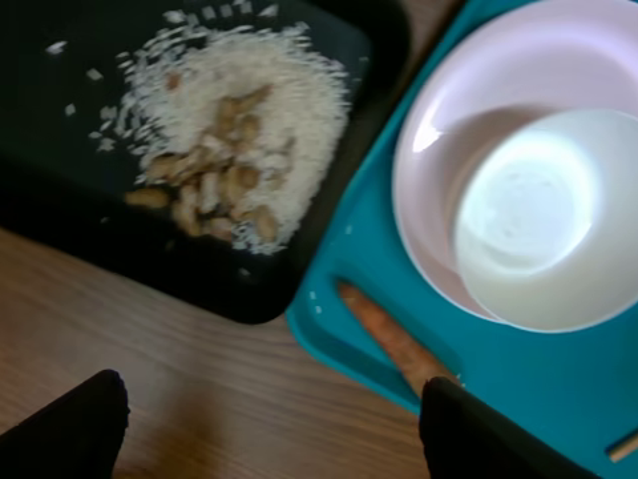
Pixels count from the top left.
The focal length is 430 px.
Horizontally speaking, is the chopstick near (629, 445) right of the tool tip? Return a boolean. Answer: true
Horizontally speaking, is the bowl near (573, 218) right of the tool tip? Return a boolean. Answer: true
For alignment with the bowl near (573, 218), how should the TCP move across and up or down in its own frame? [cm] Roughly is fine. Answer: right: 19 centimeters; down: 3 centimeters
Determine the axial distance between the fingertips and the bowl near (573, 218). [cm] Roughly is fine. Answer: approx. 18 centimeters
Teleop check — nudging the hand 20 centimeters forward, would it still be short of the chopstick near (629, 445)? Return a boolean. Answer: false
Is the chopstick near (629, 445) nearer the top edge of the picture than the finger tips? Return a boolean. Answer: false
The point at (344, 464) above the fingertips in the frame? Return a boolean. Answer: false
